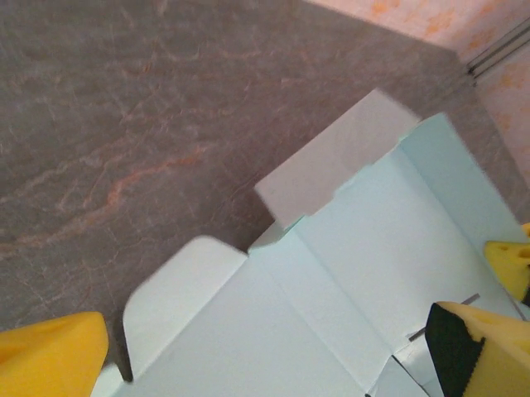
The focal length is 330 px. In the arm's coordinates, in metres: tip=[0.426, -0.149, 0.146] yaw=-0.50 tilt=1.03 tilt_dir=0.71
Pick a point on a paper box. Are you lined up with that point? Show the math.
Paper box: at (387, 214)
Going straight down, the gripper lands at: (159, 344)
Error right in the picture: about 0.140 m
Error up in the picture: about 0.089 m
Picture right, in the arm's axes = (cos(yaw), sin(yaw)) = (cos(-0.50), sin(-0.50)) = (0.878, -0.479)
Picture up, in the arm's axes = (-sin(yaw), cos(yaw)) = (0.479, 0.878)
Move = error right * picture right + error up * picture up = 0.140 * (0.878, -0.479) + 0.089 * (0.479, 0.878) = (0.166, 0.011) m
Target = tip + move = (0.426, -0.149) + (0.166, 0.011) = (0.592, -0.138) m
Distance to move = sqrt(0.166^2 + 0.011^2) = 0.166 m
Lined up (within 0.02 m)? 0.166 >= 0.02, so no
